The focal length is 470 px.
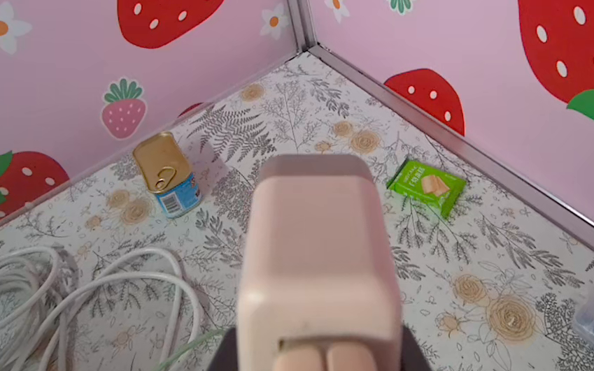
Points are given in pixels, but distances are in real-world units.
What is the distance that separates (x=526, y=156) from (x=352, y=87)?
0.869 ft

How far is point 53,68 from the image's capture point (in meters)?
0.645

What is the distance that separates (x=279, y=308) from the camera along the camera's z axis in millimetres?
74

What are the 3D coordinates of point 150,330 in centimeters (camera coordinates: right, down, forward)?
(-14.6, 13.0, 51.7)

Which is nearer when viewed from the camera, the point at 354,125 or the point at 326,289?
the point at 326,289

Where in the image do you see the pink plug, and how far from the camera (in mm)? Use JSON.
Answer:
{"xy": [317, 260], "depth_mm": 77}

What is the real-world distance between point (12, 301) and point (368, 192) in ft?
1.960

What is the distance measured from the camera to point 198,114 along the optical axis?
72.9cm

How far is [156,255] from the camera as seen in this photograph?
22.57 inches

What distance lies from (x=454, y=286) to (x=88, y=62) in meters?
0.550

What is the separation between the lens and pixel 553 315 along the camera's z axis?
0.437 m

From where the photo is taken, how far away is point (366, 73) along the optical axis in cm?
73.5

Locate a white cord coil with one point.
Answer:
(4,334)

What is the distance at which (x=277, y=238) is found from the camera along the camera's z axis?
0.081 metres

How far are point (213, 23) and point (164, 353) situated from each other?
1.502 ft

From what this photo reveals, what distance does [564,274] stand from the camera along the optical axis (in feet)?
1.497

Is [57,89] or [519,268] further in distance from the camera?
[57,89]

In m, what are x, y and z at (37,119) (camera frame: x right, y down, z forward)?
(-0.363, -0.092, 0.674)

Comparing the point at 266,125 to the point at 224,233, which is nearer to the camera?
the point at 224,233
